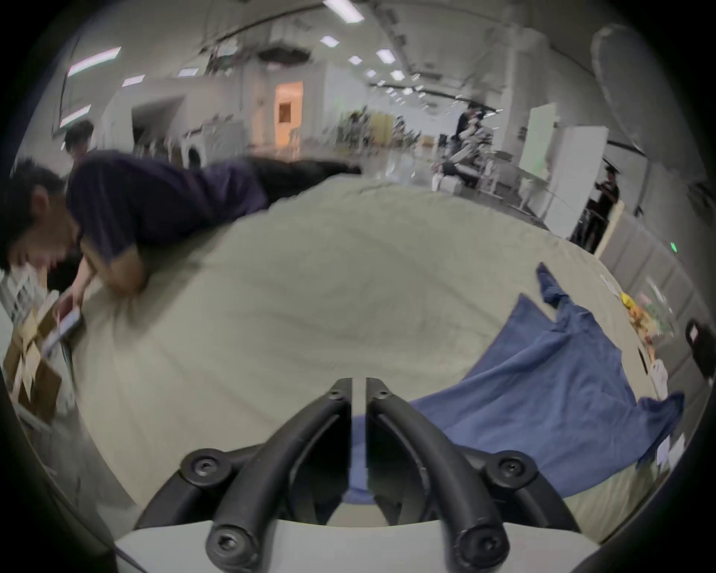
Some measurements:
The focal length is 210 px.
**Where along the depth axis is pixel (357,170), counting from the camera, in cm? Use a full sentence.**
Along the camera's viewing axis, pixel (357,170) is 114.5 cm out.

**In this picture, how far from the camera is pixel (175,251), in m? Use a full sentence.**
The distance between the lens and pixel (175,251) is 0.351 m.

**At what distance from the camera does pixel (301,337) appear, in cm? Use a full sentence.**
From the lens, pixel (301,337) is about 24.2 cm away.

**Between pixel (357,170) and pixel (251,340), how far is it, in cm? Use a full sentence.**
The segment joining pixel (251,340) and pixel (357,170) has a length of 119.6 cm.

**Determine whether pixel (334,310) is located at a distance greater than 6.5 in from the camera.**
yes

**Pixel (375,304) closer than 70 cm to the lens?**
yes

